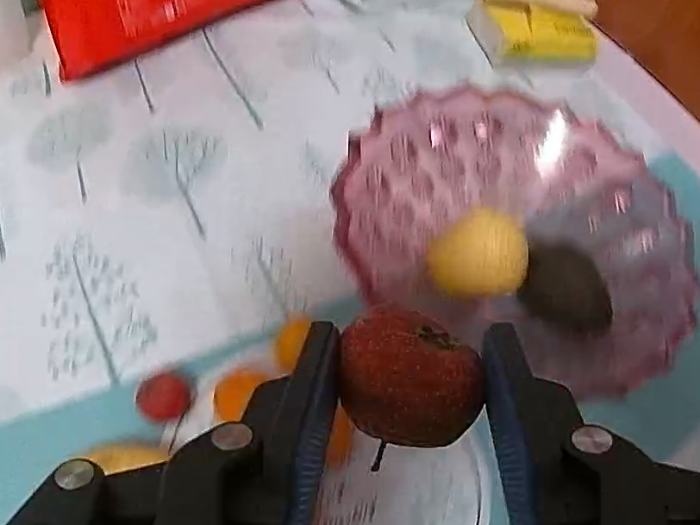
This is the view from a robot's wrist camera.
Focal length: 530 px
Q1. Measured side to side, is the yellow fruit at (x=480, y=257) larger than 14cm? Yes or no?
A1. no

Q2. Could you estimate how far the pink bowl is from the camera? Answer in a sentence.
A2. The range from the camera to the pink bowl is 42.8cm.

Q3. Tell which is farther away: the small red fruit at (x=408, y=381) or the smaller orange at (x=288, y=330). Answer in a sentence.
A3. Between the small red fruit at (x=408, y=381) and the smaller orange at (x=288, y=330), the more distant from the lens is the smaller orange.

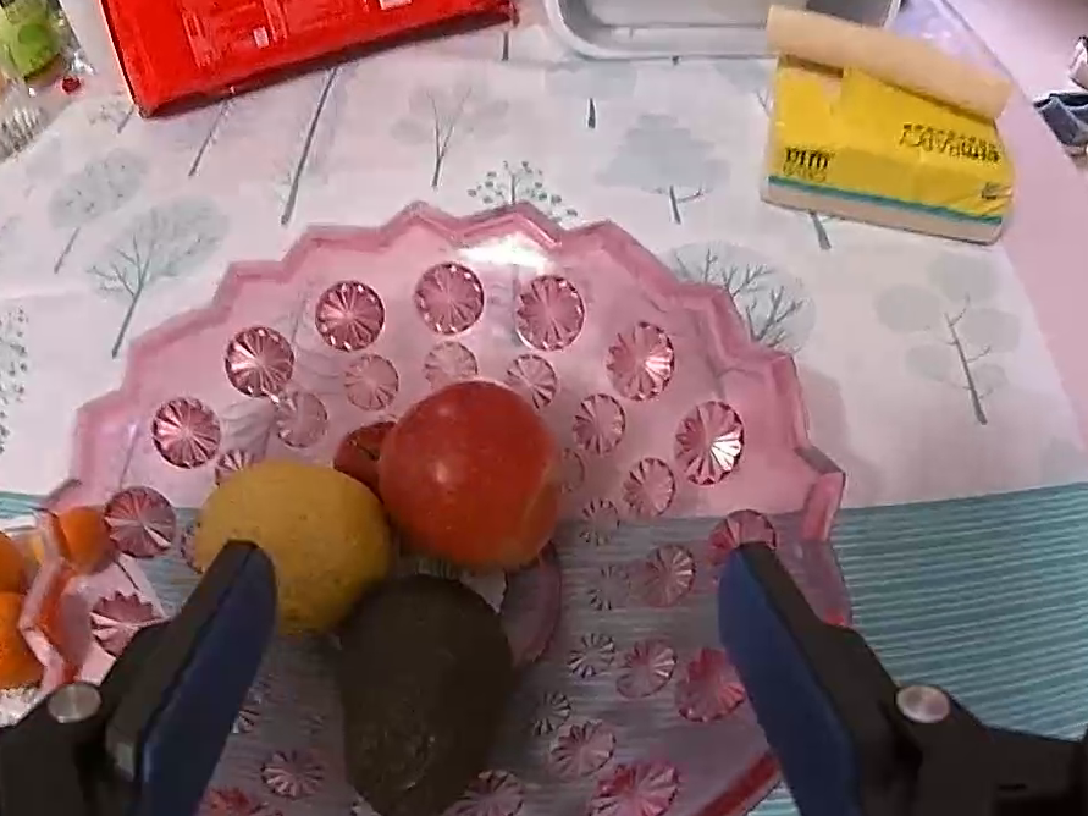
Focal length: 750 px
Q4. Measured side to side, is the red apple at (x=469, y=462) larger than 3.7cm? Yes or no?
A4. yes

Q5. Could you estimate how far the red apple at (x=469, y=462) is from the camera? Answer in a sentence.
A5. The range from the camera to the red apple at (x=469, y=462) is 23.6cm.

